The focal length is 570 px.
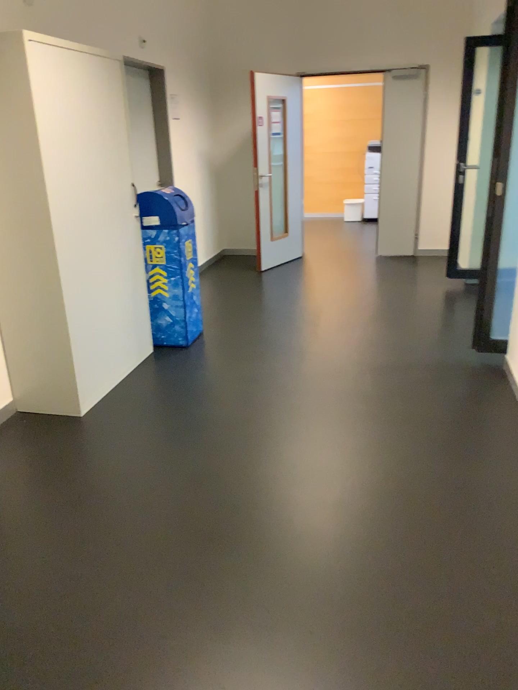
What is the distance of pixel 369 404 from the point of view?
3141 millimetres

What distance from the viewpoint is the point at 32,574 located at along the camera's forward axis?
78.4 inches

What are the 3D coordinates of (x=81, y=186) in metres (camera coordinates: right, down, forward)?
(-0.92, -0.79, 2.98)

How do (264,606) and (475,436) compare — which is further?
(475,436)

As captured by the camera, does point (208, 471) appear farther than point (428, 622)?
Yes

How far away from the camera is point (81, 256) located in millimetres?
3029

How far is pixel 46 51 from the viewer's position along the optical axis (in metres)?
2.62

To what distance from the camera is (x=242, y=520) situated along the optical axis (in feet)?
7.36

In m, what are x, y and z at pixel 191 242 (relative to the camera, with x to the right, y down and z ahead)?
(-0.47, -0.67, 4.03)

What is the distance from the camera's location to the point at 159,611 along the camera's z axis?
1817mm

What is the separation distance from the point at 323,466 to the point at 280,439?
12.3 inches

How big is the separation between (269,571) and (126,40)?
4.05m

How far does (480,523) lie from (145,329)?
250 cm

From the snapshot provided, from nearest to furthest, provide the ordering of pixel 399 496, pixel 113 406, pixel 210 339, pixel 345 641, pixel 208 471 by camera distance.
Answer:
pixel 345 641, pixel 399 496, pixel 208 471, pixel 113 406, pixel 210 339

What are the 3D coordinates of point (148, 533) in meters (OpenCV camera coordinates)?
(-0.42, 0.75, 2.18)

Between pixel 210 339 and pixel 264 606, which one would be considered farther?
pixel 210 339

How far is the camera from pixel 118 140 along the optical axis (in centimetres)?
330

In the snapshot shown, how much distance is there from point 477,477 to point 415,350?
1482 mm

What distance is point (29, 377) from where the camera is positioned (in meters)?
3.15

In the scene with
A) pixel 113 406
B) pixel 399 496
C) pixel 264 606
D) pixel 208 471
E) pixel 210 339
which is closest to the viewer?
pixel 264 606

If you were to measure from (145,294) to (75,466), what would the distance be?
5.27ft

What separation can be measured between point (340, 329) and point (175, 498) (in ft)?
7.48

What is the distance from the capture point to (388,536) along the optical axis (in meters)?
2.13
